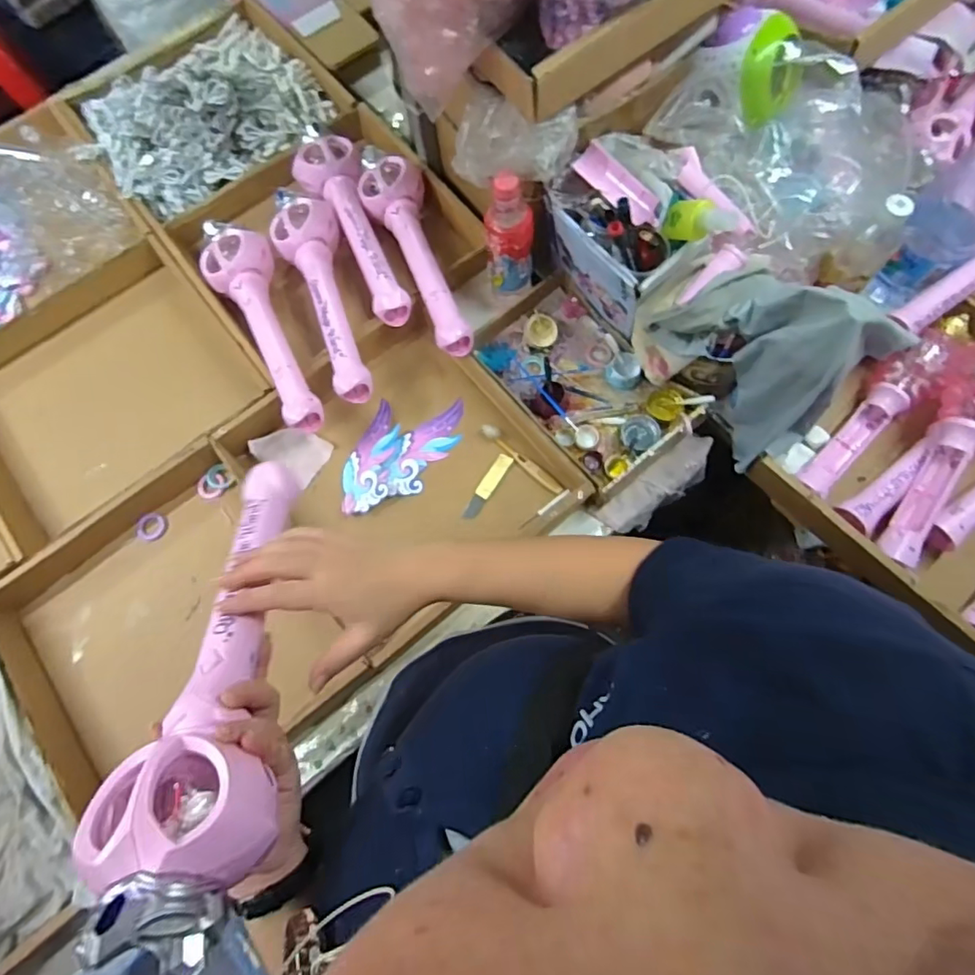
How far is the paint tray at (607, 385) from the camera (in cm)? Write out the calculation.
Endpoints: (518, 301), (659, 447)
Actual size ≈ 28.3 cm
Size in pixels = √((659 - 518)² + (447 - 301)²) = 203 px
Focal length ≈ 560 px
Distance = focal length · actual size / size in pixels = 560 · 28.3 / 203 = 78.1 cm
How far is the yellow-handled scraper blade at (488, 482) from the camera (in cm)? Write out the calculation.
Endpoints: (509, 456), (465, 518)
Actual size ≈ 10.3 cm
Size in pixels = √((509 - 465)² + (518 - 456)²) = 76 px
Distance = focal length · actual size / size in pixels = 560 · 10.3 / 76 = 75.9 cm
